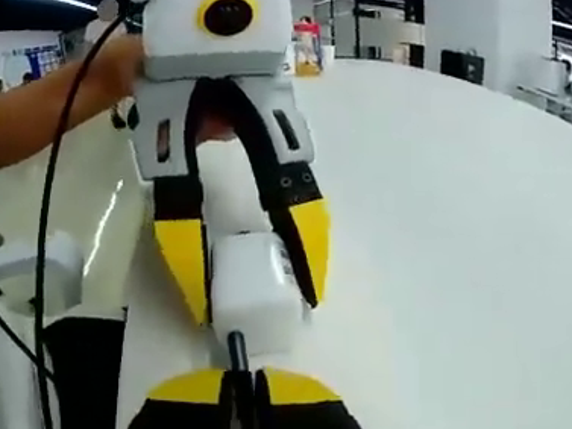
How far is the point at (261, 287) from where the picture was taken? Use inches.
Roughly 5.4 in.
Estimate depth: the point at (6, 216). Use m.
The camera is 1.456 m from the point at (6, 216).
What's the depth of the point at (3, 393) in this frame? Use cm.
Approximately 14.1 cm.
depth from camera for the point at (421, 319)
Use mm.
The point at (421, 319) sits about 155 mm away.
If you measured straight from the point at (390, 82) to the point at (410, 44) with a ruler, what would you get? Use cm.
It comes to 327.4 cm.
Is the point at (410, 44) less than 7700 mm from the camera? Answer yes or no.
Yes
